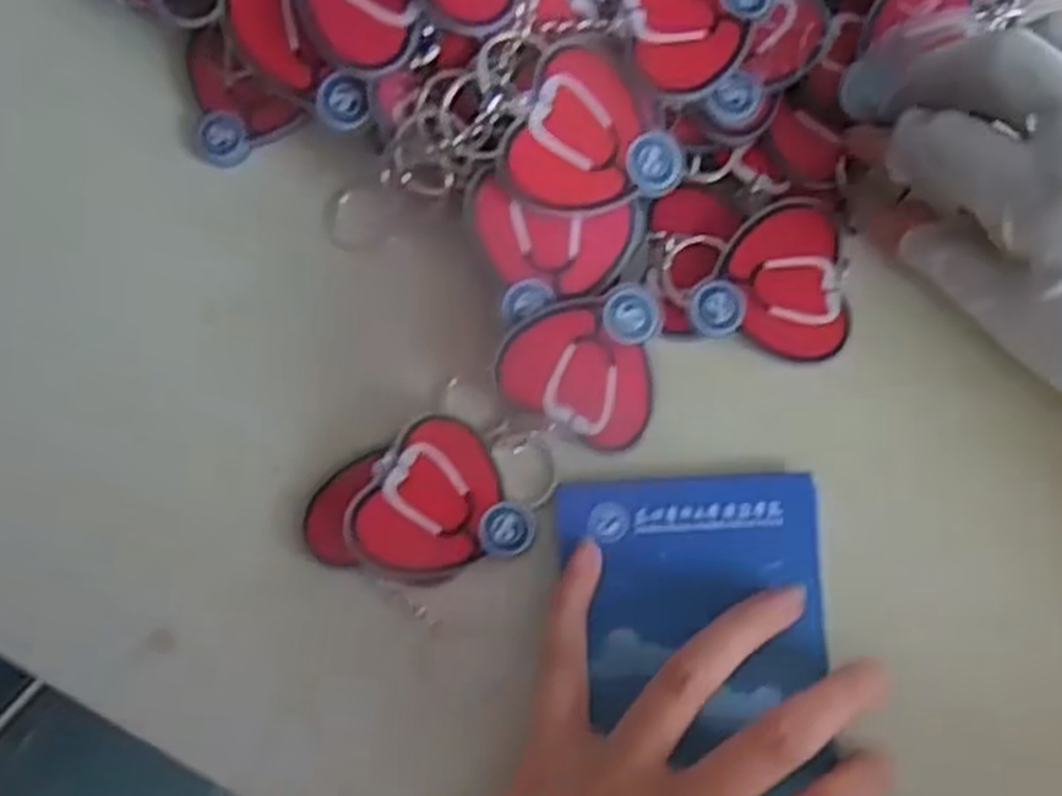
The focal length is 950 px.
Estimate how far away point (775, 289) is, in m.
0.305
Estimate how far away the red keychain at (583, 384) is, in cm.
30.0
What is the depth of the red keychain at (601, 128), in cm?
28.9
